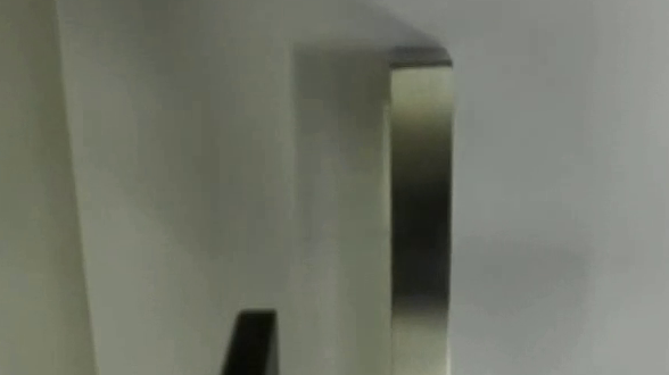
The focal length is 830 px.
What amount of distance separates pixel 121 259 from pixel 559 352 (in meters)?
0.11

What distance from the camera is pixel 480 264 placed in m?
0.21

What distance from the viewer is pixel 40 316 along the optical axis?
0.24 m

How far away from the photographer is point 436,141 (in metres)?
0.18

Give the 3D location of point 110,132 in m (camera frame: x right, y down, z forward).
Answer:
(-0.054, -0.013, 0.204)

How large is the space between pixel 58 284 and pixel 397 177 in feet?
0.38

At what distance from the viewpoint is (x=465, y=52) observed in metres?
0.19

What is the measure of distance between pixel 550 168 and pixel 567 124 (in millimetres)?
11

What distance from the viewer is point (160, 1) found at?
19.7 centimetres

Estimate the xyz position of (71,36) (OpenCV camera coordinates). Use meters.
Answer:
(-0.062, -0.035, 0.202)

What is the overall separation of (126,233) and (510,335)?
0.10 metres

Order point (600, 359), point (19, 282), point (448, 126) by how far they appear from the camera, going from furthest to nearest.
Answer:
point (19, 282)
point (600, 359)
point (448, 126)

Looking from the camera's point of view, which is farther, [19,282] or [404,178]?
[19,282]

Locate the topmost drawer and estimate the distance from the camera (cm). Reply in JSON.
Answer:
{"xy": [601, 155], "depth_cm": 19.5}

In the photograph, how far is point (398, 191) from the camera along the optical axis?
0.18 m

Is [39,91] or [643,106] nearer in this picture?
[643,106]

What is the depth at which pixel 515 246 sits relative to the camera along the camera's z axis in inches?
8.02

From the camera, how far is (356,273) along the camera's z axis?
0.21m
